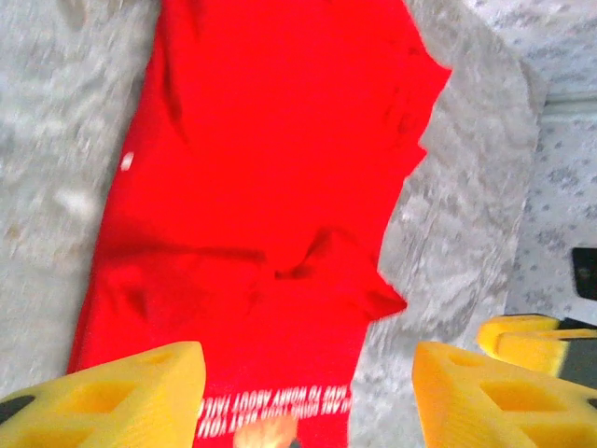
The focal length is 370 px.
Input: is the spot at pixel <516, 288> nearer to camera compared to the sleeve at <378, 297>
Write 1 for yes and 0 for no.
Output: 0
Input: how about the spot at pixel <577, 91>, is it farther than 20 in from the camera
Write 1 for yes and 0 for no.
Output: 1
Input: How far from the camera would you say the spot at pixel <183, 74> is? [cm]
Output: 19.9 cm.
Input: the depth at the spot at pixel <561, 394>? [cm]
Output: 6.5 cm.
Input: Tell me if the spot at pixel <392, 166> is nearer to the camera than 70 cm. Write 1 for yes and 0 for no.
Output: 1
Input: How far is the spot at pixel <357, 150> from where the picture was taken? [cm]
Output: 31.0 cm.
